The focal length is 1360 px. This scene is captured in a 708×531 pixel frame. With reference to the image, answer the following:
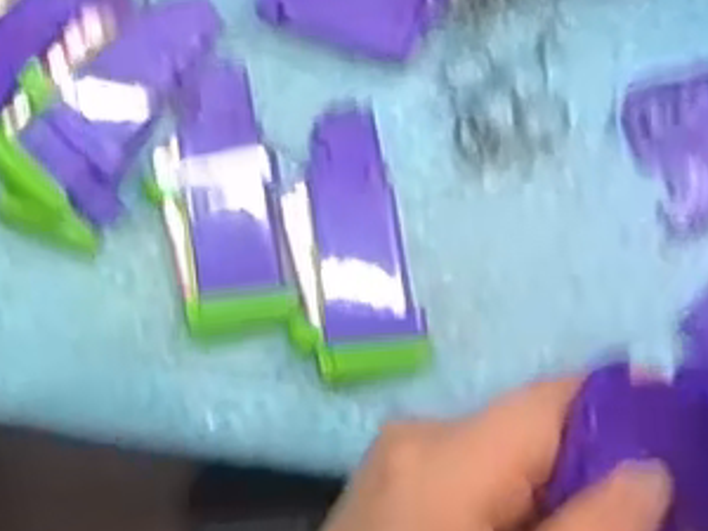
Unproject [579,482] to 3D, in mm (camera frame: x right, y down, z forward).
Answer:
(54, 52, 339)

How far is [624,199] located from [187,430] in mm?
165

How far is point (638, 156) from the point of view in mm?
464

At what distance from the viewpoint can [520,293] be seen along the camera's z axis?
1.505ft

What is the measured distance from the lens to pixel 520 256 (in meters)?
0.460

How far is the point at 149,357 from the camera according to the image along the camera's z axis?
0.456 m

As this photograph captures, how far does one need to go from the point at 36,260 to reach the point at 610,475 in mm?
217

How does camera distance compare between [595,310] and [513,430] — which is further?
[595,310]

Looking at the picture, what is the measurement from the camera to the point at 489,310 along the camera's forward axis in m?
0.458

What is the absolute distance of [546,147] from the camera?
46.4 centimetres

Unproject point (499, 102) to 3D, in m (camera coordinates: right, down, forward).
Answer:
(0.049, -0.055, 0.465)

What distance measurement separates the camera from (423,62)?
46.5 centimetres

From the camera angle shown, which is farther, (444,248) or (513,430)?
(444,248)

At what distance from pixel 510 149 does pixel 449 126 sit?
22mm

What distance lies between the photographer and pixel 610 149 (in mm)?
464

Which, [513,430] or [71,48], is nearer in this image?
[513,430]

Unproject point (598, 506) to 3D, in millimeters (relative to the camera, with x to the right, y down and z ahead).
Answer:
(58, 57, 335)

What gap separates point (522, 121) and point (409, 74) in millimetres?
41

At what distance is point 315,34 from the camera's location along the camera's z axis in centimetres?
46.3

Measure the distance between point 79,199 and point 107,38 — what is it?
0.055 m

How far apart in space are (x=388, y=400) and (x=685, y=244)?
11.1 centimetres
